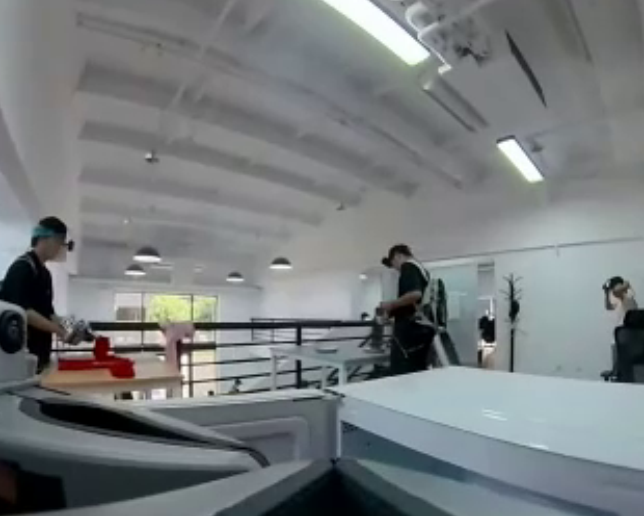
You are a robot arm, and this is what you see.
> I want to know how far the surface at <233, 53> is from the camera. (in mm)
2671 mm from the camera.
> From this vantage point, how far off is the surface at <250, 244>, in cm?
585 cm, roughly.
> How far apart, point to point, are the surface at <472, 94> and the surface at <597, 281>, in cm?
About 301 cm, straight-line.
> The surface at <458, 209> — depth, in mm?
5050 mm or so.
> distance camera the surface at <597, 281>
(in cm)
327 cm from the camera.
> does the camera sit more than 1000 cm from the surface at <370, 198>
No
